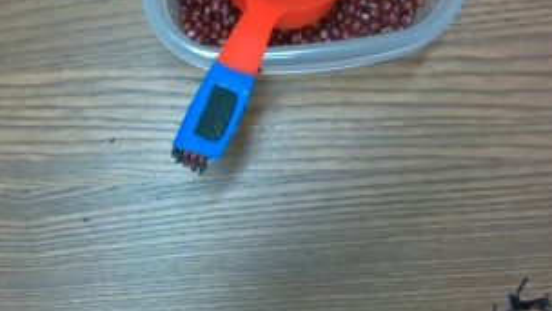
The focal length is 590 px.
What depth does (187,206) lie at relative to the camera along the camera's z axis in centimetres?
35.4

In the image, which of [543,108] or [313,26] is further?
[543,108]

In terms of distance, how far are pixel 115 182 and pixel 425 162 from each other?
0.19 metres

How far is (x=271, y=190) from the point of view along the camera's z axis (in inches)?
14.04

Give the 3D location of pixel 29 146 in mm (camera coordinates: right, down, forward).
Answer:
(-154, -5, 352)

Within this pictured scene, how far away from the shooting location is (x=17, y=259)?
0.35m

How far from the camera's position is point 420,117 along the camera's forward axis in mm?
363

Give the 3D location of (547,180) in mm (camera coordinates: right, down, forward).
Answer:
(154, 14, 364)

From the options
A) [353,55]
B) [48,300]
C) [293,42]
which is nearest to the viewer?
[353,55]

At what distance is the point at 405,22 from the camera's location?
32.4 centimetres

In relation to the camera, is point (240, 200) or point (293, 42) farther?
point (240, 200)

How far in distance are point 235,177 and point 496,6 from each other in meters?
0.19

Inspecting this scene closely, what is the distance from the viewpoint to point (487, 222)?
0.36 meters

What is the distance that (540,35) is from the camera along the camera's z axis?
14.52 inches

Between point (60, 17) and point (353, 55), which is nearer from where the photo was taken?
point (353, 55)

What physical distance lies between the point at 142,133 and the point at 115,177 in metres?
0.03

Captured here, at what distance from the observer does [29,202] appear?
1.149 feet

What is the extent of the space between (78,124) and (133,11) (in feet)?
0.26

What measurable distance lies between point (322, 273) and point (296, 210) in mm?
40

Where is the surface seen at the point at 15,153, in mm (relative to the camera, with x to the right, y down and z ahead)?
(-163, -1, 351)

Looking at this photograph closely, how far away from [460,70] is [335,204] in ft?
0.36

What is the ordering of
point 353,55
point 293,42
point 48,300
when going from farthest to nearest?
1. point 48,300
2. point 293,42
3. point 353,55

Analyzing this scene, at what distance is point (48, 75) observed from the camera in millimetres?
354
